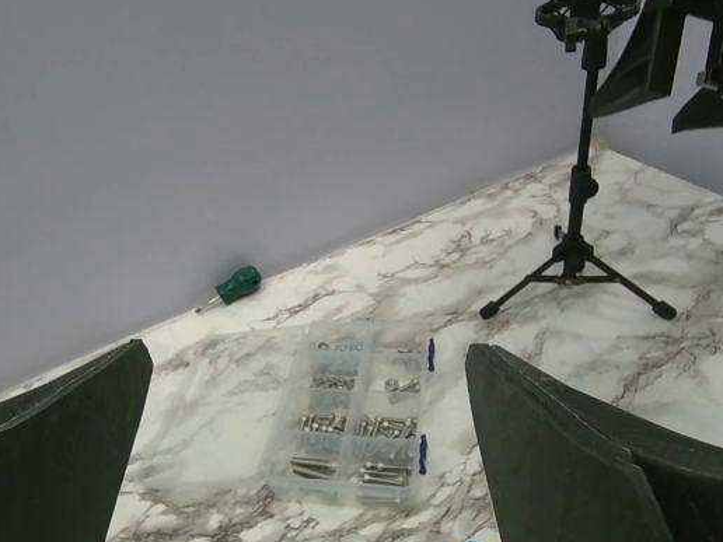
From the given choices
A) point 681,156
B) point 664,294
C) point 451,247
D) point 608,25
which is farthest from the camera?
point 681,156

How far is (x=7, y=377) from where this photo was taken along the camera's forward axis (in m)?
0.649

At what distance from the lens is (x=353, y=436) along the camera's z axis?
1.709 ft

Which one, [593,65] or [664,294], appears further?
[664,294]

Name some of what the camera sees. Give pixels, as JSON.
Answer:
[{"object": "ring holder", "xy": [587, 4]}]

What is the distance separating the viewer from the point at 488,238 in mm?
762

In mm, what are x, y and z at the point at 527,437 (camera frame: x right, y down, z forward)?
(32, 32, 105)

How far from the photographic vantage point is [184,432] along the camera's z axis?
1.841 ft

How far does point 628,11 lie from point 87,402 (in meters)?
0.581

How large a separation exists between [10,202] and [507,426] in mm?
608

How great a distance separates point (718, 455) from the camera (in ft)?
0.249

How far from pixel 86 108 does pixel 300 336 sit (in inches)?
13.32

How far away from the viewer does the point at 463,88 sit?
766 mm

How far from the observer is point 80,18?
51.5 centimetres

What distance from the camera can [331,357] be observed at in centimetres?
61.0

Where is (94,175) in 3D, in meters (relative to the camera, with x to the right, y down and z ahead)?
(-0.293, -0.104, 0.589)

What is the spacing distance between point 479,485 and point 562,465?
42.0 cm

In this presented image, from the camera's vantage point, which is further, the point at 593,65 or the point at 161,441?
the point at 161,441
